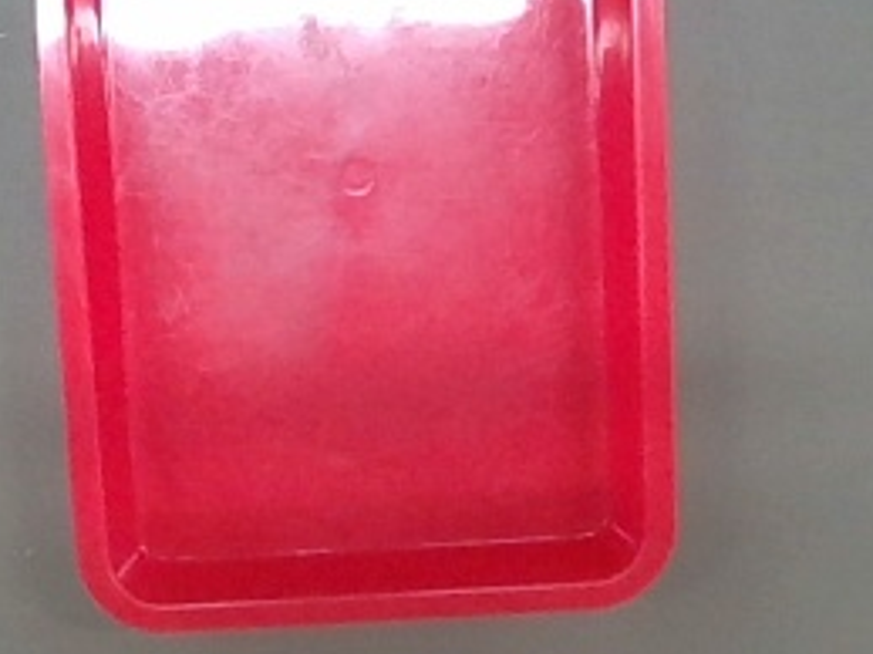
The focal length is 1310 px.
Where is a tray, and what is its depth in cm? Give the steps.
Location: (358, 99)
Endpoints: (55, 251), (664, 219)
Span in pixels = √((664 − 55)² + (251 − 219)²) = 610 px
Actual span ≈ 25.9 cm
Depth = focal length × actual span / span in pixels = 1310 × 25.9 / 610 = 55.6 cm
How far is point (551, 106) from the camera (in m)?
0.577
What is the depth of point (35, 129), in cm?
57.9
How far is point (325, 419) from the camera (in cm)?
59.4
